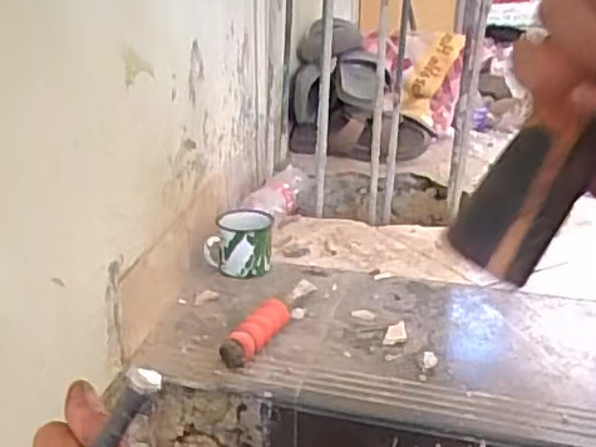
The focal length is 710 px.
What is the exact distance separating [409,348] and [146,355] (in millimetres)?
280

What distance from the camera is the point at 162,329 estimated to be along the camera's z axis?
78.3cm

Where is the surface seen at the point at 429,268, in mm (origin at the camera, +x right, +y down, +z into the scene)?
(176, 60, 956)

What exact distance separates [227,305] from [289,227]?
0.870 ft

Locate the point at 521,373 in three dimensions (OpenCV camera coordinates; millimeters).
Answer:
(227, 153, 729)

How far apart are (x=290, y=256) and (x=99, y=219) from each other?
0.380m

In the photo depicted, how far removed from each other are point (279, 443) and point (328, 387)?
0.074 metres

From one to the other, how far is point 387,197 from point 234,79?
1.266 ft

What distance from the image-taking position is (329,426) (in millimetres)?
670

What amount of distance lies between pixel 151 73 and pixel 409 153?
78.7 cm

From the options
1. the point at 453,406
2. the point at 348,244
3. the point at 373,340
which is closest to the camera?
the point at 453,406

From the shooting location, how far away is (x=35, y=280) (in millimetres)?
537

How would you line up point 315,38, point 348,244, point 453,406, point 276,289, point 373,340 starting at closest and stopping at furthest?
point 453,406 < point 373,340 < point 276,289 < point 348,244 < point 315,38

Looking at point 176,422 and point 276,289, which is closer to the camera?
point 176,422

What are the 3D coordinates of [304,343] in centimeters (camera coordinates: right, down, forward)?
(0.7, 13.0, 76.6)

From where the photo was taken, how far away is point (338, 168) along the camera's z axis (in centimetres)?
134.7

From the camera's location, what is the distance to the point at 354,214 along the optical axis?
1.369 m

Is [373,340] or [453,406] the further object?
[373,340]

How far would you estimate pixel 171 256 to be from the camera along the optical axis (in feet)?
2.821

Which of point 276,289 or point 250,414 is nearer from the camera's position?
point 250,414

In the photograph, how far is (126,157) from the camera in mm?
680

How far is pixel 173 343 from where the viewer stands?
30.00 inches

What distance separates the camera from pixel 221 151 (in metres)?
1.008
